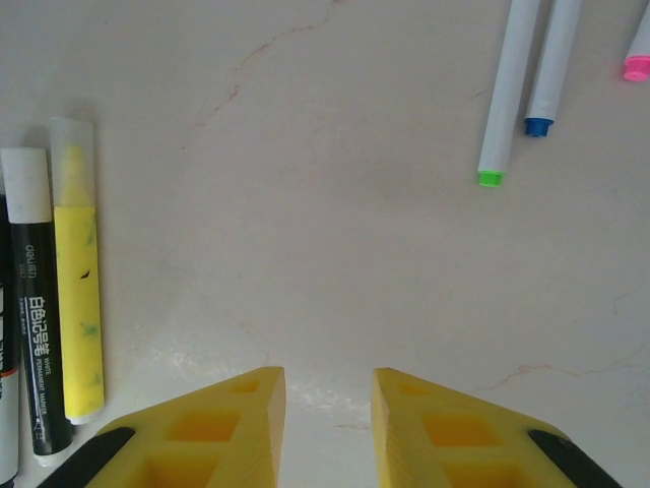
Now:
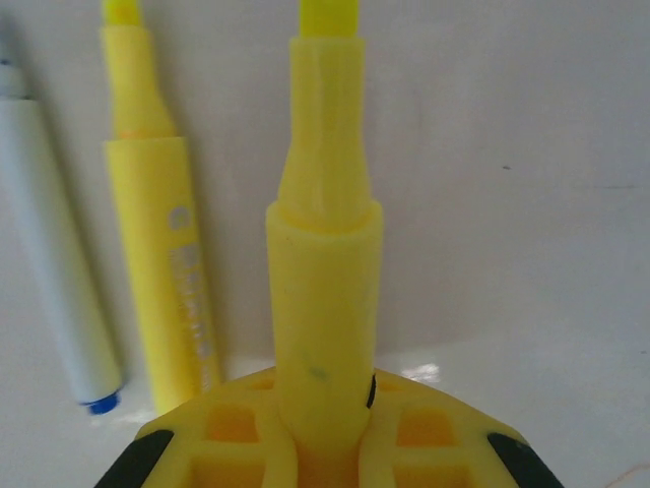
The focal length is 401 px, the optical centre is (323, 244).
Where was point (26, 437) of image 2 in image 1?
[619, 165]
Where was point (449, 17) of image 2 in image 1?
out of view
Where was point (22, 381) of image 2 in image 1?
[649, 122]
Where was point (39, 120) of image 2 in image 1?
out of view
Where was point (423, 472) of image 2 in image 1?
on the gripper
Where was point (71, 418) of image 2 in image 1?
out of view
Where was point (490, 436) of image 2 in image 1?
on the gripper
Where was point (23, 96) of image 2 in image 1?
out of view
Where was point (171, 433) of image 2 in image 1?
on the gripper
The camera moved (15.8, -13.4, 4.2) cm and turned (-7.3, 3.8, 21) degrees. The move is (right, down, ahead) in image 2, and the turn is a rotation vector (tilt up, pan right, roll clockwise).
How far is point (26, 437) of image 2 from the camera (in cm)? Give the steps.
In image 1: (619, 165)
Lens distortion: small
Corrected for the turn = (619, 165) rotated by (7.3, -3.8, -21) degrees = (537, 18)
Parallax in x = 537 − 26 = 511 px
Pixels from centre = 537 − 323 = 214 px
Depth = (focal length × move right − pixels from centre × move ahead) ÷ parallax = (401 × 15.8 − 214 × 4.2) ÷ 511 = (6335.8 − 898.8) ÷ 511 = 5437 ÷ 511 = 10.6 cm
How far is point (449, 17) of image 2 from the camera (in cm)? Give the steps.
In image 1: out of view, so can't triangulate
Depth ≈ 7.8 cm
